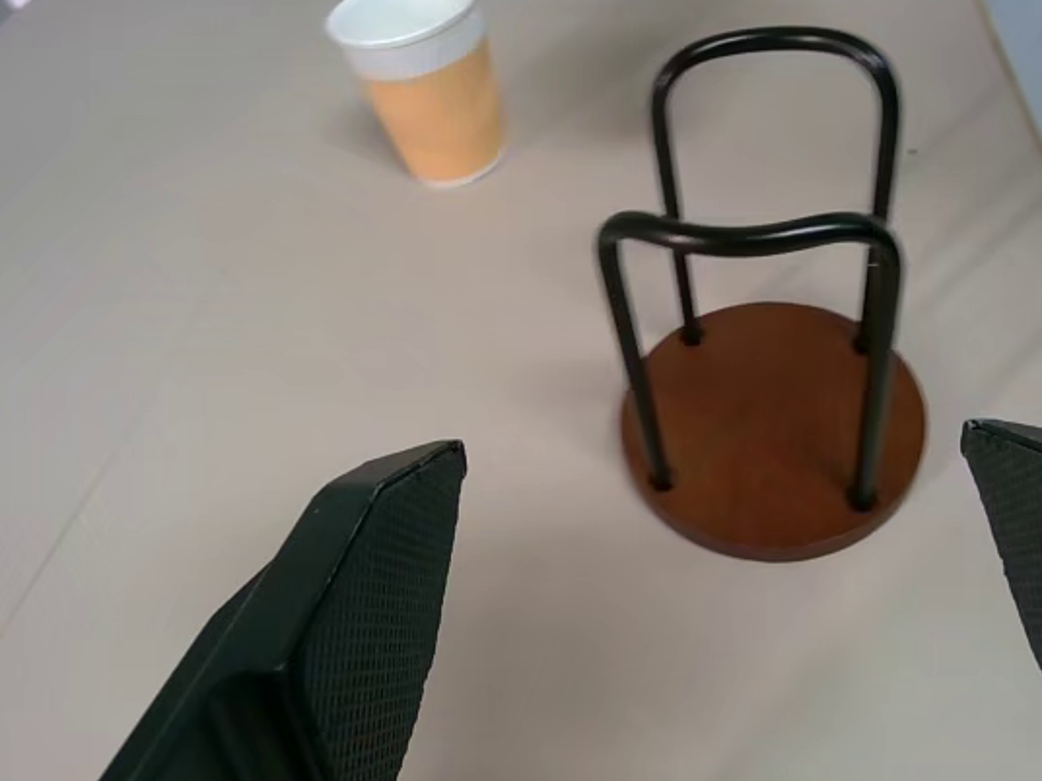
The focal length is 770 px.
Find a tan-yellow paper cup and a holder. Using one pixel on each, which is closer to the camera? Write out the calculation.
Tan-yellow paper cup: pixel (413, 37), depth ≈ 32.8 cm
Holder: pixel (770, 368), depth ≈ 27.7 cm
Compare the depths: 27.7 < 32.8
Closer: holder
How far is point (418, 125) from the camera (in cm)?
36.2
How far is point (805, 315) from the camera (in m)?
0.289
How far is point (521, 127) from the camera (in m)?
0.401
